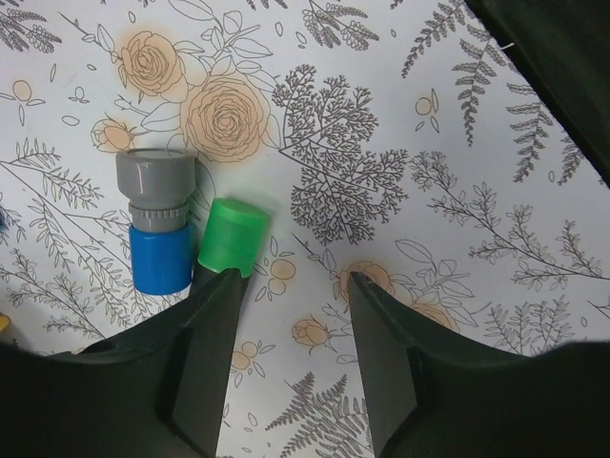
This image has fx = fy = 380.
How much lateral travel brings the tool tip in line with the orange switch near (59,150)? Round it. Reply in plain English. I can't spot any orange switch.
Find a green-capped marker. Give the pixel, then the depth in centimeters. (232,239), 17 cm
